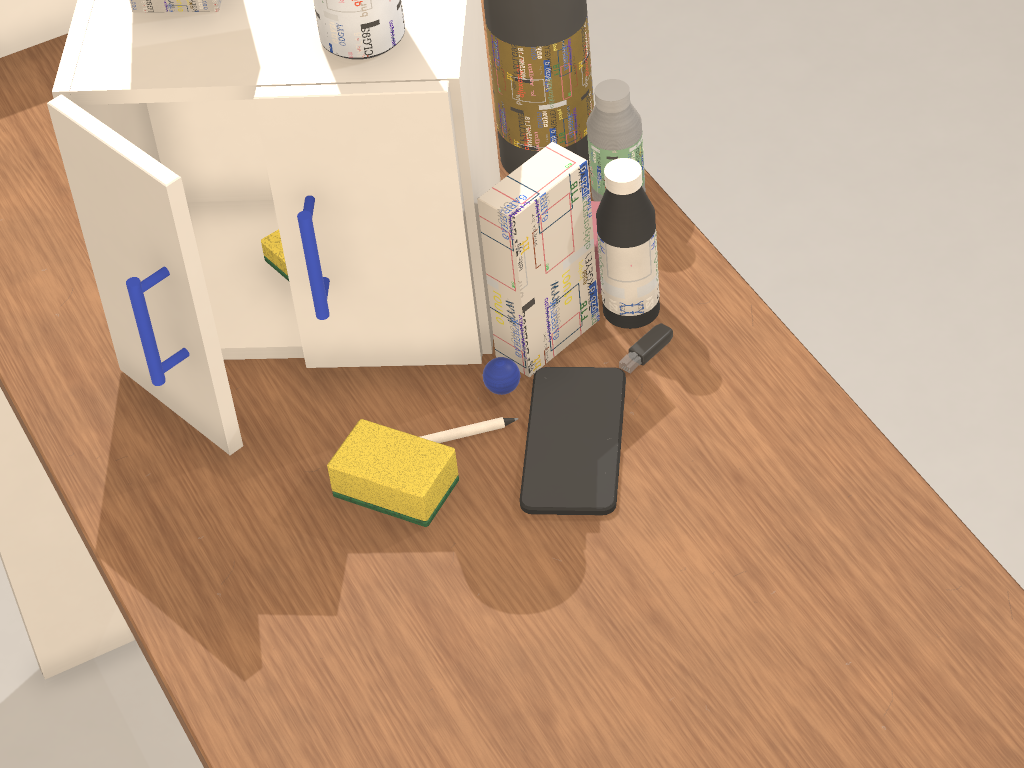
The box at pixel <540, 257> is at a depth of 1.9 meters.
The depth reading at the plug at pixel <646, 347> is 2.0 meters.
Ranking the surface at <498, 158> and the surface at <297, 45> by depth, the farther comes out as the surface at <498, 158>.
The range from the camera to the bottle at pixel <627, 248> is 2.0 meters.
